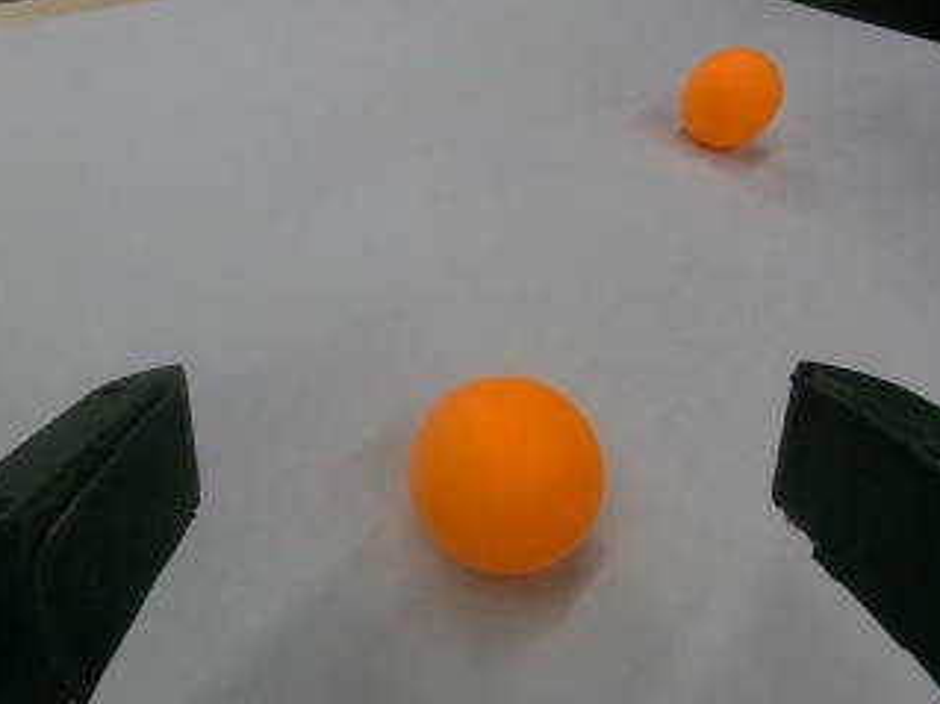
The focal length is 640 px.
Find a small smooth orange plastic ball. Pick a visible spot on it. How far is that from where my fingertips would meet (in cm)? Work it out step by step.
Where the fingertips would meet: at (476, 393), depth ≈ 11.4 cm
Small smooth orange plastic ball: at (505, 475), depth ≈ 11.8 cm
Ahead = object depth - fingertip depth = 11.8 - 11.4 = 0.4 cm
Right of the fingertips ≈ 0.6 cm
Down from the fingertips ≈ 1.6 cm
Total distance = √(ahead² + right² + down²) = √(0.4² + 0.6² + 1.6²) = 1.8 cm
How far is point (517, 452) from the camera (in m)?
0.119
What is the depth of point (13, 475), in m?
0.062
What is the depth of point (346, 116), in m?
0.279
